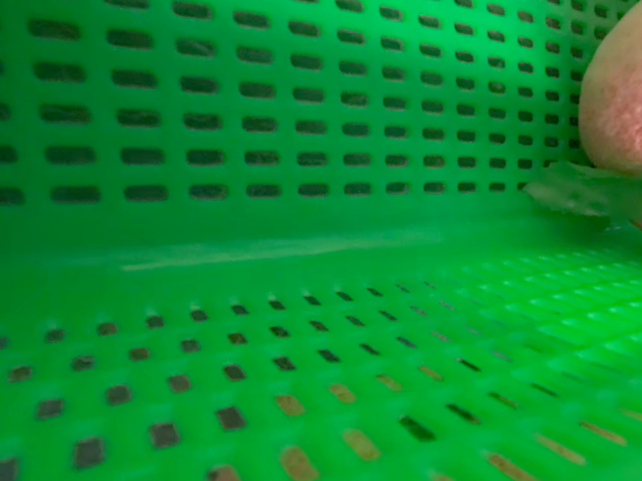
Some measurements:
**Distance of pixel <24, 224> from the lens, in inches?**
3.8

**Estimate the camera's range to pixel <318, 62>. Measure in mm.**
118

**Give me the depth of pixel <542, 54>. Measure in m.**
0.146

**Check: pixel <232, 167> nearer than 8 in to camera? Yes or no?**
yes

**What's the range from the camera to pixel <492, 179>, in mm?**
140

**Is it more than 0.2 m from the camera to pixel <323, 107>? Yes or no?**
no

